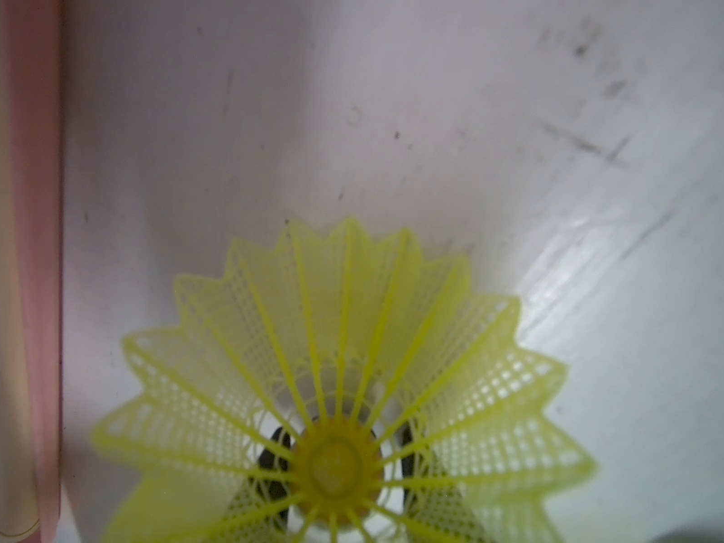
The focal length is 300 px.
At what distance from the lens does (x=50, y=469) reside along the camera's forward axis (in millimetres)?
145

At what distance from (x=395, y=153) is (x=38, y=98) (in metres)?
0.08

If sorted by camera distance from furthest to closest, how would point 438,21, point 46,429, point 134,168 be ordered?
point 46,429 > point 134,168 > point 438,21

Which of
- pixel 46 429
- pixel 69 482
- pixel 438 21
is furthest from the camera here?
pixel 69 482

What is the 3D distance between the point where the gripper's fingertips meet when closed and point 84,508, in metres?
0.21

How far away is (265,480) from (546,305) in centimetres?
7.6

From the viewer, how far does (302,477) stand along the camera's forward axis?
79 millimetres

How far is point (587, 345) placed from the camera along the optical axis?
0.239ft

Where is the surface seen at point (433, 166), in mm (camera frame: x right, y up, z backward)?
(14, 20, -62)

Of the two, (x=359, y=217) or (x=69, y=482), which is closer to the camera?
(x=359, y=217)

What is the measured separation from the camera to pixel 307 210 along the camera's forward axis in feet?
0.23

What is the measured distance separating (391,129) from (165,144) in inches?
2.11

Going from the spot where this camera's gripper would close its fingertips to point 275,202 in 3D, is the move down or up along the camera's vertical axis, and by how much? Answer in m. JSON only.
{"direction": "up", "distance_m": 0.065}

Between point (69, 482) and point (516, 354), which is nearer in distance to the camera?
point (516, 354)

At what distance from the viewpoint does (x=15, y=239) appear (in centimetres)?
8.2

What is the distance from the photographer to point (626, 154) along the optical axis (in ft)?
0.18

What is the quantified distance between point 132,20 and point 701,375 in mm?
139

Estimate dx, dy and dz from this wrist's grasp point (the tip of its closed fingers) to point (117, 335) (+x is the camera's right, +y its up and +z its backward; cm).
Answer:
(-8.1, 2.9, -0.7)

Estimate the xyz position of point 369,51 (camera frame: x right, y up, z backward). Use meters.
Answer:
(0.001, 0.037, -0.056)

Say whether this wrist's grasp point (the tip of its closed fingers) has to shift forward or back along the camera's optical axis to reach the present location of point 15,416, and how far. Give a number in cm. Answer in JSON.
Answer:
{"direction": "forward", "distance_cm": 2.6}

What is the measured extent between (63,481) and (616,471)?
265 millimetres

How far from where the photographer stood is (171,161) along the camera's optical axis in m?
0.07

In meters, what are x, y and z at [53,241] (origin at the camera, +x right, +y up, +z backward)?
(-0.096, 0.009, -0.087)

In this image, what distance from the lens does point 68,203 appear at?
8.2cm

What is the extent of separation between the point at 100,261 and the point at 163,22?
68 millimetres

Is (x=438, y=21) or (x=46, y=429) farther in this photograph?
(x=46, y=429)

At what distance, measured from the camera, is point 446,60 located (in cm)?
5.4
